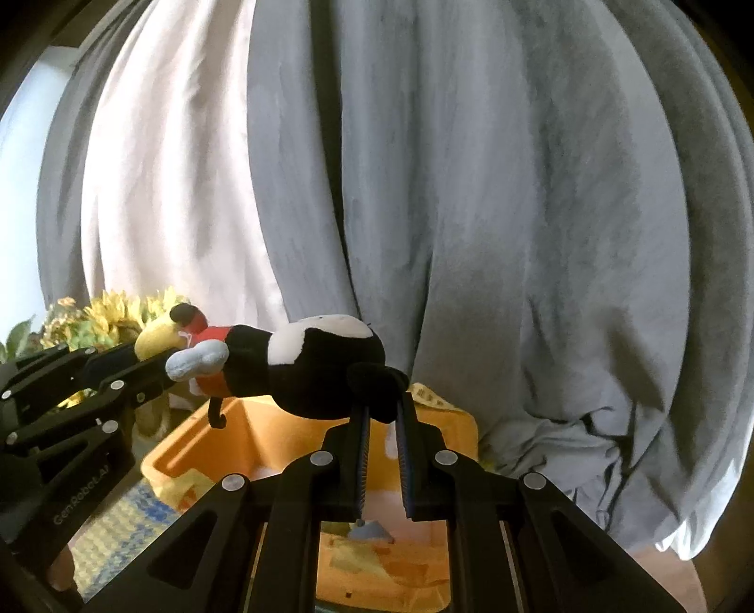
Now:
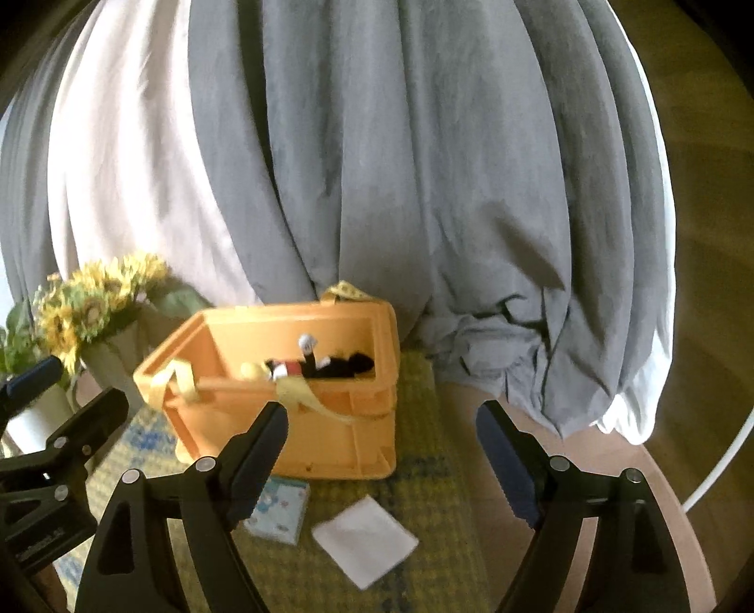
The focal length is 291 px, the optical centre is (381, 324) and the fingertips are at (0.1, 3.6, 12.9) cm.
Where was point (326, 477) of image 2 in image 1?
[368, 606]
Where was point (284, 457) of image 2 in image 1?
[321, 580]
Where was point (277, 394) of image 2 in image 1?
[334, 557]
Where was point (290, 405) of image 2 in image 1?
[347, 568]
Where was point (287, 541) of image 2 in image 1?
out of view
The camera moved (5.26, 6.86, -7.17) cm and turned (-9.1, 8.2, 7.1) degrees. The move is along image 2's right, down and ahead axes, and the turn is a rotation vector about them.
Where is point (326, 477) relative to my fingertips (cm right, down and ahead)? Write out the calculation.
In image 1: (368, 606)
Lens distortion: too large to triangulate
Depth by eye ≈ 28.8 cm
Right of the camera ≈ -6.1 cm
Down from the camera ≈ 17.0 cm
Offset = (right, down, depth) − fingertips = (-6.1, 17.0, 28.8) − (0.1, 3.6, 12.9) = (-6.2, 13.4, 15.9) cm
Between the fingers? no
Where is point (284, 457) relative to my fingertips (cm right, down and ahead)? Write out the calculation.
In image 1: (321, 580)
Lens distortion: too large to triangulate
Depth by eye ≈ 29.4 cm
Right of the camera ≈ -11.0 cm
Down from the camera ≈ 15.1 cm
Offset = (right, down, depth) − fingertips = (-11.0, 15.1, 29.4) − (0.1, 3.6, 12.9) = (-11.1, 11.5, 16.5) cm
Between the fingers? no
